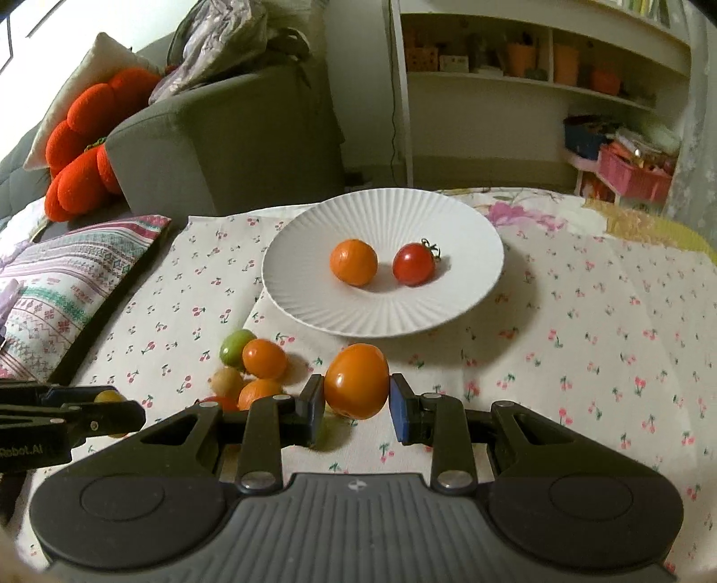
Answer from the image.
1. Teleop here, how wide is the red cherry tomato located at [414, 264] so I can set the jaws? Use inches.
1.5 in.
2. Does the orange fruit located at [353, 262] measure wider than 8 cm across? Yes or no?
No.
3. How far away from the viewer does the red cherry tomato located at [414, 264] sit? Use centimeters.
27.7 cm.
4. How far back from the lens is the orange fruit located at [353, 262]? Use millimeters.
281 mm.
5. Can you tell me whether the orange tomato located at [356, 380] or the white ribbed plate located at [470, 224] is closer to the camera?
The orange tomato.
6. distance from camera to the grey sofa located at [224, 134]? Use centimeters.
42.0 cm.
